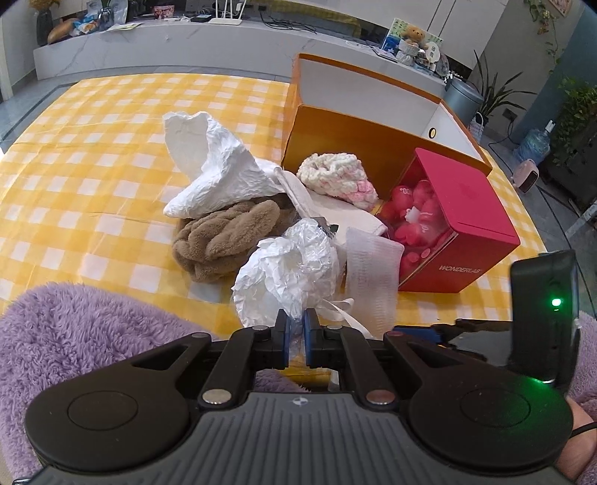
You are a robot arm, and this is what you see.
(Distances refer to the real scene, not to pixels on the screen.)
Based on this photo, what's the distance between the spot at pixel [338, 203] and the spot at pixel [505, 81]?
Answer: about 231.3 centimetres
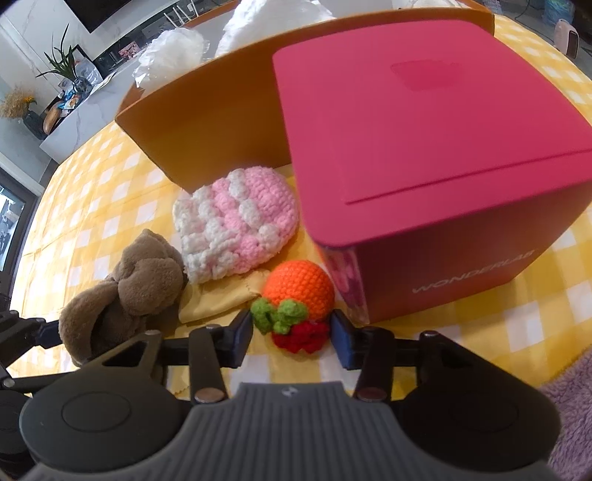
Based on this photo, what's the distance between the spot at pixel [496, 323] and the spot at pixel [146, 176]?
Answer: about 42.8 centimetres
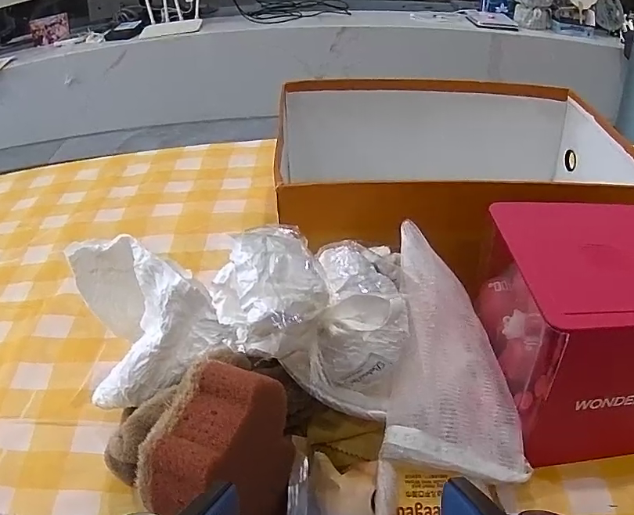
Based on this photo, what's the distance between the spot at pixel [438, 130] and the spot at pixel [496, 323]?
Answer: about 26.7 centimetres
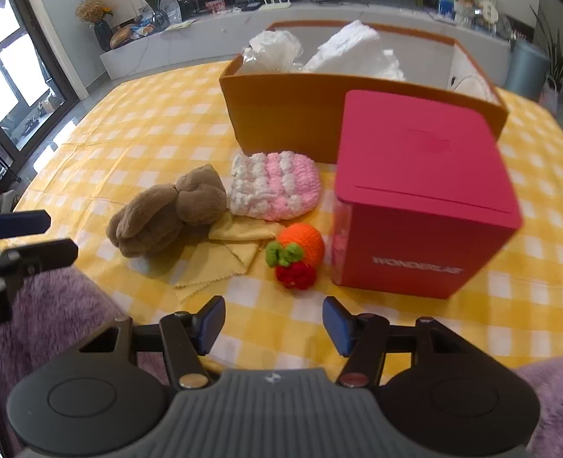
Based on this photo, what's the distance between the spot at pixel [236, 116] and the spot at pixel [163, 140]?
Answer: about 21.6 centimetres
